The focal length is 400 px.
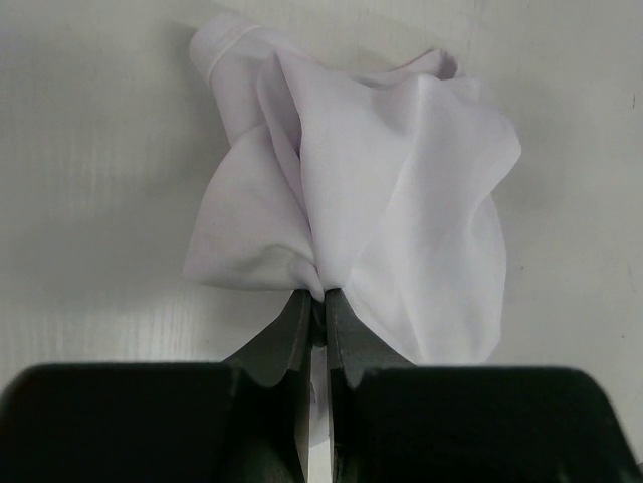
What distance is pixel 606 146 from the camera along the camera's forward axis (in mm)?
316

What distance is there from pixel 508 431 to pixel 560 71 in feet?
1.091

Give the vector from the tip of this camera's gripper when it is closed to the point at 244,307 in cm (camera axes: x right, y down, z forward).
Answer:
(-3.2, 1.4, 4.9)

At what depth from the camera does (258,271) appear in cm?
13.4

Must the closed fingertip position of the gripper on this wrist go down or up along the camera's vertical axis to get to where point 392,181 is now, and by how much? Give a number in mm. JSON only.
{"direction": "up", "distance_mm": 42}

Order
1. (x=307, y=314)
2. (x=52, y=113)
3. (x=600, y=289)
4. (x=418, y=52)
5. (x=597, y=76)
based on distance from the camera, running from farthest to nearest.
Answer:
(x=600, y=289)
(x=597, y=76)
(x=418, y=52)
(x=52, y=113)
(x=307, y=314)

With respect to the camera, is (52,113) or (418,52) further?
(418,52)

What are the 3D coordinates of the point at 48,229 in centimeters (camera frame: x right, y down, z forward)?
(-10.4, -0.6, 15.6)

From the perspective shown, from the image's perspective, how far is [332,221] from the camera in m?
0.132

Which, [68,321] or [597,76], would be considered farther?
[597,76]

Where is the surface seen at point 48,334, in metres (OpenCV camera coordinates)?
(-0.107, 0.037, 0.161)

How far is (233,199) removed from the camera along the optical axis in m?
0.128

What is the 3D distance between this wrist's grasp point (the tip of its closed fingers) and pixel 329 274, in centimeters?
2.2

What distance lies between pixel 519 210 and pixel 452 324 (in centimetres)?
13.3

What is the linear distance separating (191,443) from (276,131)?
0.373 feet

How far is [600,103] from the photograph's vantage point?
0.305 metres

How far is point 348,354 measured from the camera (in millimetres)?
81

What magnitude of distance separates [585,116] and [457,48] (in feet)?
0.459

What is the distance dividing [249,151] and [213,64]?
0.059 meters

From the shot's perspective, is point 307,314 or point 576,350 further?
point 576,350

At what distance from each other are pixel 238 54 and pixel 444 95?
9.1 centimetres

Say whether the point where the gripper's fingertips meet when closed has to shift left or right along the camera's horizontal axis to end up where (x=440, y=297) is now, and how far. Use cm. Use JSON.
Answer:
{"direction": "right", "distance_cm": 6.5}

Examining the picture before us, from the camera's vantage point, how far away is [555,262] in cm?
31.0

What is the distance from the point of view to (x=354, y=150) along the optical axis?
0.138 meters

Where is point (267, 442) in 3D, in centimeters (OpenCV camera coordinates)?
(-0.6, 2.7, 5.3)

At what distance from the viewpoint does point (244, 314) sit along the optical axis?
7.83 inches

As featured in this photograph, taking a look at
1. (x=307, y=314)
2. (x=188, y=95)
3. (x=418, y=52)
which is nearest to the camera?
(x=307, y=314)
